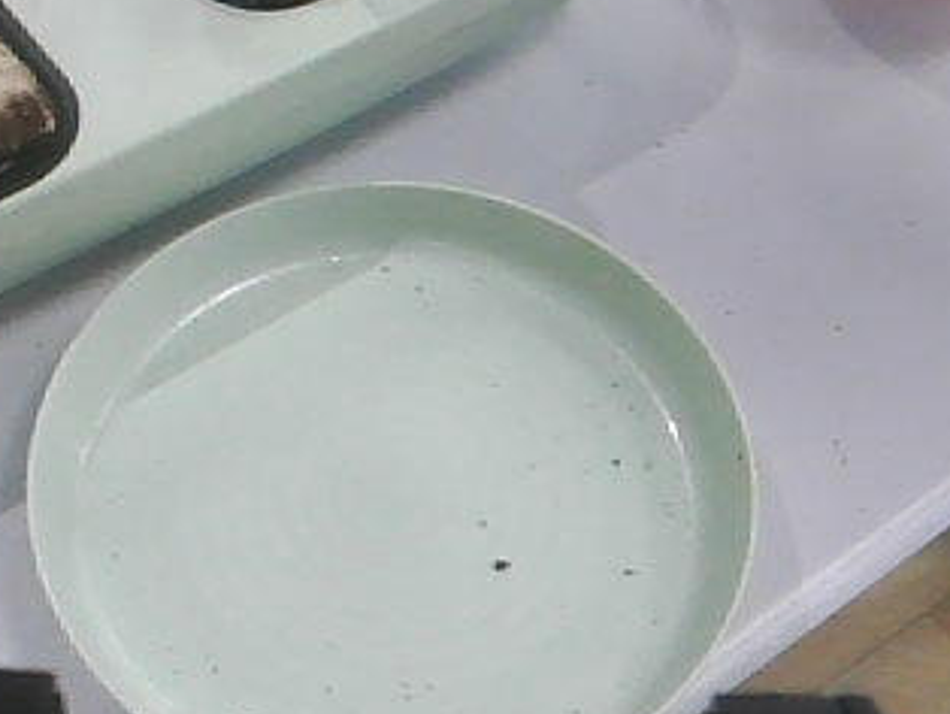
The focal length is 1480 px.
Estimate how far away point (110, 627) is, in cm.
36.8
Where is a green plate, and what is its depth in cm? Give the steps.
Position in the image: (394, 470)
Opposite edges: (31, 499), (751, 499)
Size in pixels = 751 - 31 = 720 px
Physical size ≈ 18.3 cm
Distance from the camera = focal length * physical size / size in pixels = 1480 * 18.3 / 720 = 37.6 cm
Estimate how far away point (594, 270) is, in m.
0.42
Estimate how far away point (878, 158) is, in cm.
46.6
